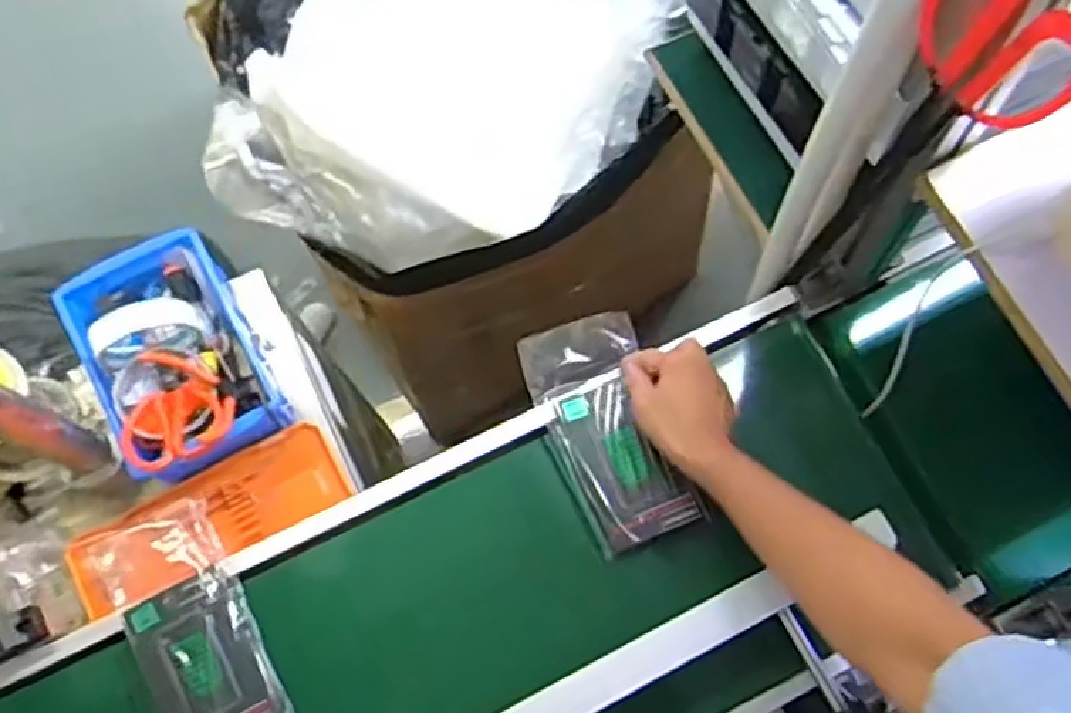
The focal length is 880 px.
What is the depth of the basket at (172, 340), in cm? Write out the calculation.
Edge pixels: (120, 251), (219, 463)
Actual size ~ 21.4 cm
Size in pixels = sqrt((219 - 120)**2 + (463 - 251)**2) = 234 px
Depth = focal length * actual size / size in pixels = 880 * 21.4 / 234 = 80.5 cm
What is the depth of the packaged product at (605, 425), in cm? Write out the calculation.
Edge pixels: (568, 322), (654, 540)
Actual size ~ 18.7 cm
Size in pixels = sqrt((654 - 568)**2 + (540 - 322)**2) = 234 px
Depth = focal length * actual size / size in pixels = 880 * 18.7 / 234 = 70.3 cm
